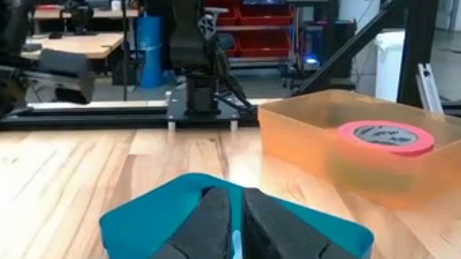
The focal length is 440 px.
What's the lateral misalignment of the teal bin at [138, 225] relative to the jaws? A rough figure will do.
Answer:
left: 6 cm
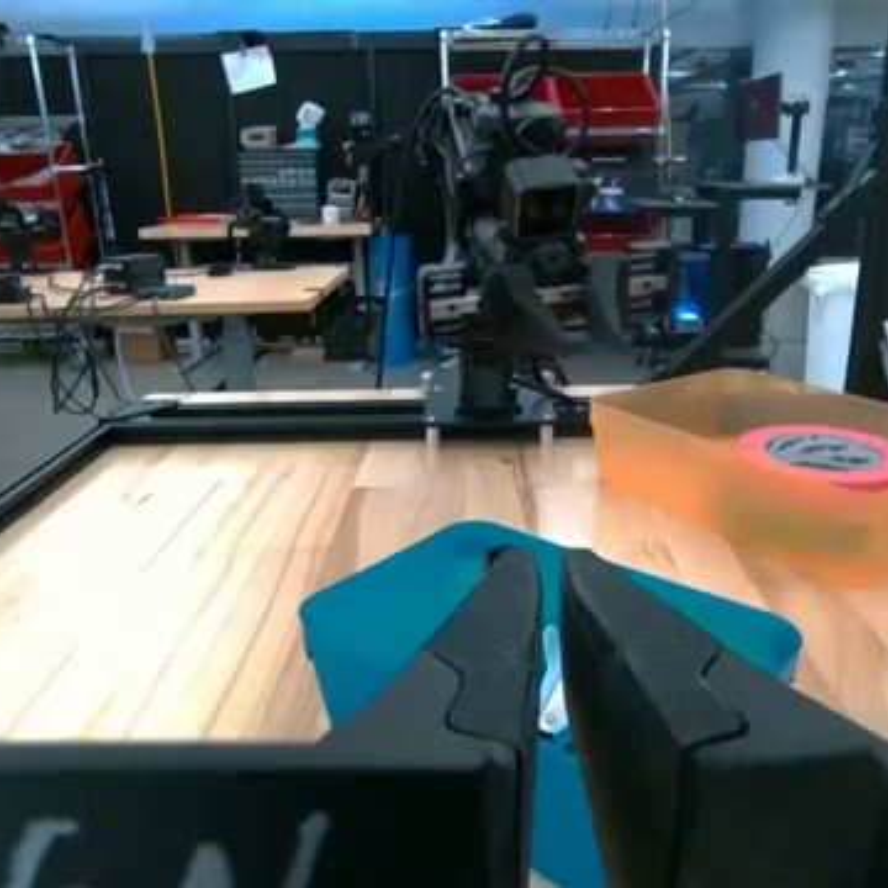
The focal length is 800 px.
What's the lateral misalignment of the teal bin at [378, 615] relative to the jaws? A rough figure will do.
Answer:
left: 6 cm
